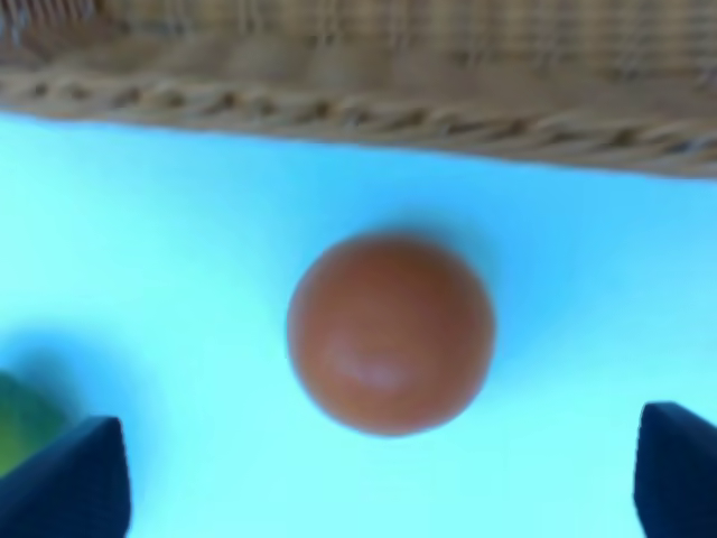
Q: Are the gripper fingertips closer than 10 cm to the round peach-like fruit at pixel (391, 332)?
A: Yes.
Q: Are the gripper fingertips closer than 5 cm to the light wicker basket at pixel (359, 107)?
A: No.
